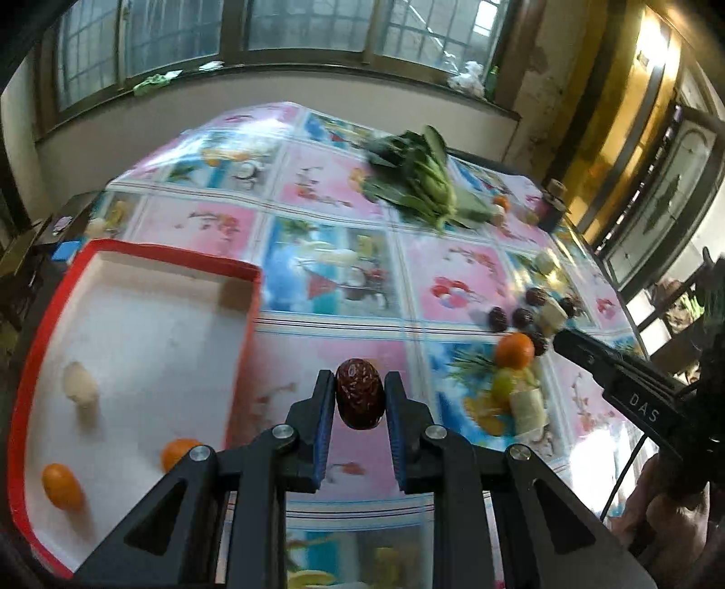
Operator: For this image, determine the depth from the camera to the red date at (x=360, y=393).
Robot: That's 10 cm.
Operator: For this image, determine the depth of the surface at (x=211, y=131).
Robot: That's 29 cm.
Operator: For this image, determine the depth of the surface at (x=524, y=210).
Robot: That's 41 cm.
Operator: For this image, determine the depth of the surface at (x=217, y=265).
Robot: That's 19 cm.
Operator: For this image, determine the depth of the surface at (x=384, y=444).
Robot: That's 16 cm.
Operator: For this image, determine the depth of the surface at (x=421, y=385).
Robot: That's 19 cm.
